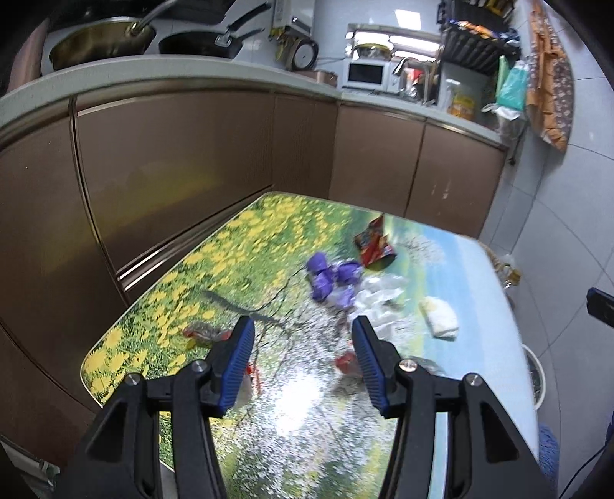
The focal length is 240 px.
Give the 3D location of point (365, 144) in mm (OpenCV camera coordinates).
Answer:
(317, -589, 1088)

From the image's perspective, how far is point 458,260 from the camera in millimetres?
412

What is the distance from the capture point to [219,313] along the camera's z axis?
28.0 centimetres

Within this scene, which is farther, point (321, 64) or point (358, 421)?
point (321, 64)

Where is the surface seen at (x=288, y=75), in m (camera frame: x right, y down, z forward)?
(-0.050, -0.567, 0.571)

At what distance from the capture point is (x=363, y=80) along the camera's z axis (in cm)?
128.6

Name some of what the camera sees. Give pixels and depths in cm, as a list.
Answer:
- red snack wrapper (374,242): 35.9 cm
- white tissue (439,318): 27.5 cm

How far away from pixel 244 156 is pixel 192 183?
0.188m

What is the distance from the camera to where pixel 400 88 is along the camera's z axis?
1193 millimetres

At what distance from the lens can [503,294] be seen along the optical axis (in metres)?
0.333

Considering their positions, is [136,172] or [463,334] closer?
[463,334]

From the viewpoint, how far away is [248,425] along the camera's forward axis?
17.2cm

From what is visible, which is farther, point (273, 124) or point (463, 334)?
point (273, 124)

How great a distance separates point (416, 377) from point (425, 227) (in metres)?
0.533

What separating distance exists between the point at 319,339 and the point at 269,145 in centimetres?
61.2

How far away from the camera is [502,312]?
0.296 metres

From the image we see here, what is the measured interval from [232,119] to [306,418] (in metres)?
0.596

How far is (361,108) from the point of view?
39.09 inches
